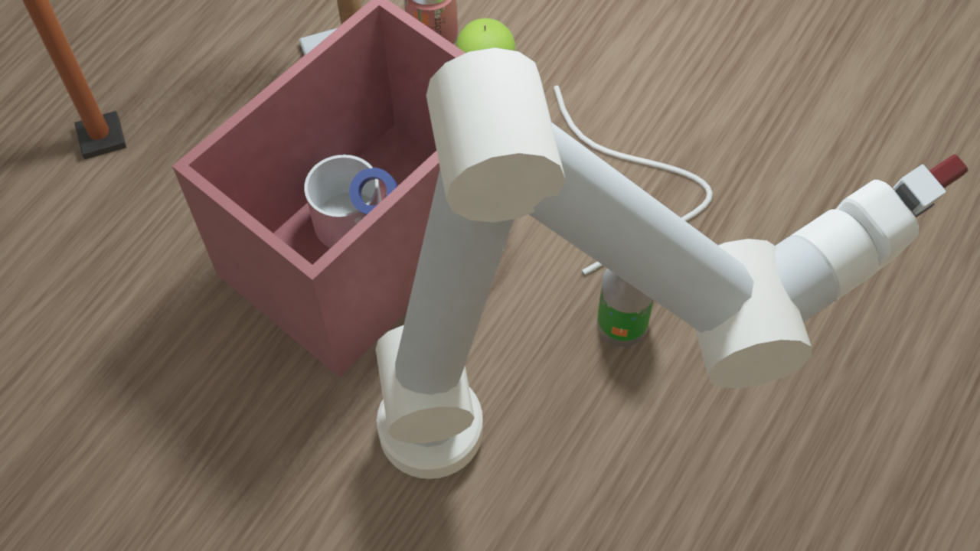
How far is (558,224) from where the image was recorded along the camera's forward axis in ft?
3.014

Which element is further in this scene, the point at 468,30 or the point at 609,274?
the point at 468,30

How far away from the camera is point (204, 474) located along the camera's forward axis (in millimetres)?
1328

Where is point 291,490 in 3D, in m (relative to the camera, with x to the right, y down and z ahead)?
(-0.209, 0.227, 1.318)

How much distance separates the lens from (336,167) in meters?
1.446

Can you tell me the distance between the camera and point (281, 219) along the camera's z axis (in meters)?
1.466

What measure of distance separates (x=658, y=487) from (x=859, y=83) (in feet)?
1.975

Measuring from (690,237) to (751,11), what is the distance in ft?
2.518

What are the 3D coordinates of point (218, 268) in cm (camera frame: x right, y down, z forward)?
(-30.8, -0.7, 142.4)

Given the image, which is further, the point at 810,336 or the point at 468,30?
the point at 468,30

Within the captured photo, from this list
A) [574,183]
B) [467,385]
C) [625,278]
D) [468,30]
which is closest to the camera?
[574,183]

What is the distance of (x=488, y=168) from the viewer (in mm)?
855

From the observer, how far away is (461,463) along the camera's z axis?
131.0 cm

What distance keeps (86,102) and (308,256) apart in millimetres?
319

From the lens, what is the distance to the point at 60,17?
1.643m

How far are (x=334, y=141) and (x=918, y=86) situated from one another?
0.729 metres

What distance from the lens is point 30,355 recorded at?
4.594 feet
